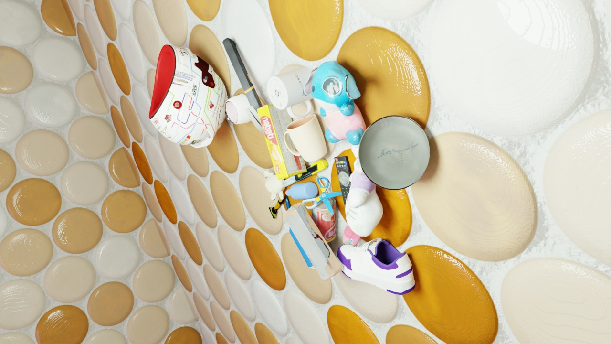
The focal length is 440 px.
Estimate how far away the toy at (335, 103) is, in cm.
97.4
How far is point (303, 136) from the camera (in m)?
1.095
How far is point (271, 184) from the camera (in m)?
1.364
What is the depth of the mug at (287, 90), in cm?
109.1
